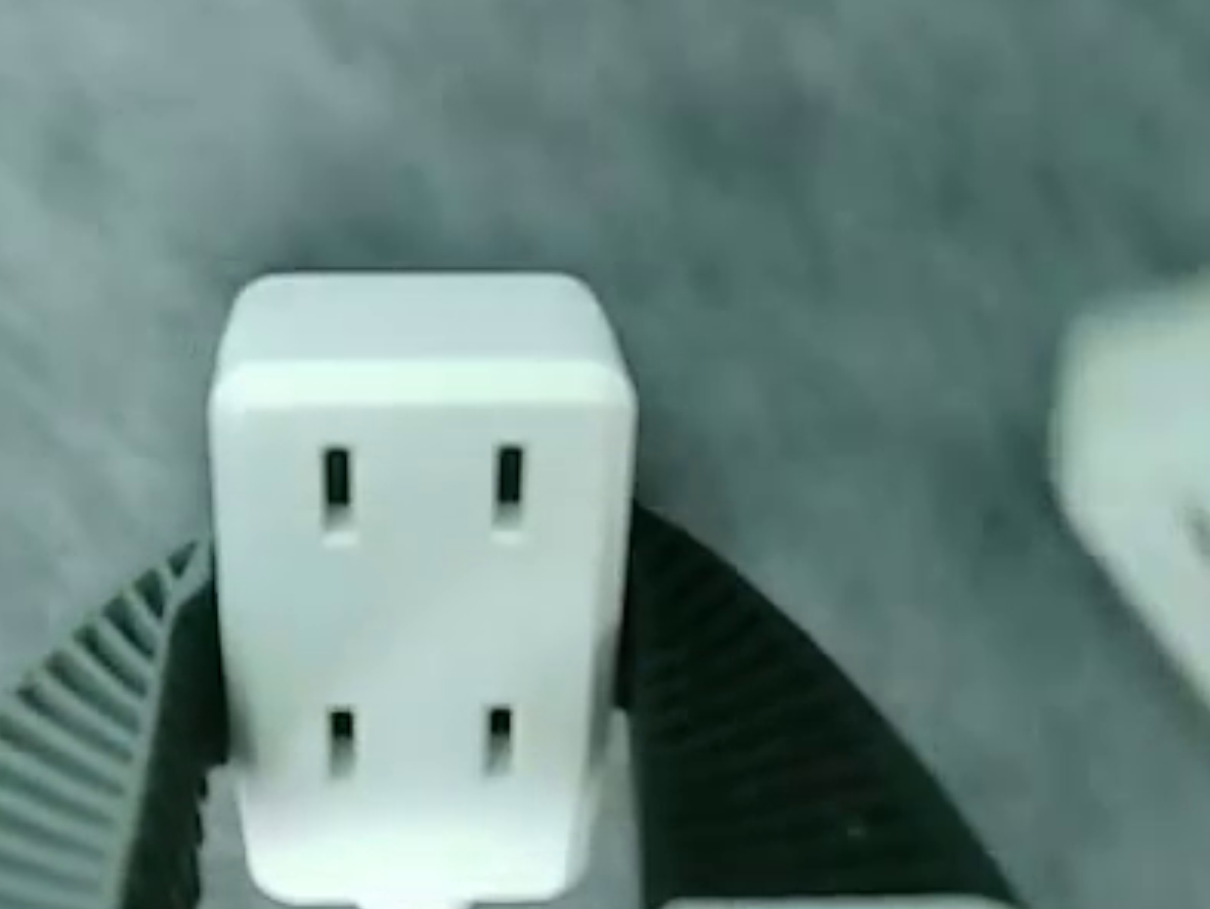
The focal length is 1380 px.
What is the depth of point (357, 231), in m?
0.111
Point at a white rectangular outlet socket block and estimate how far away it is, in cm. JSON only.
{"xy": [419, 431], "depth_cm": 9.4}
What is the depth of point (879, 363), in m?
0.117
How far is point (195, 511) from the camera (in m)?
0.119
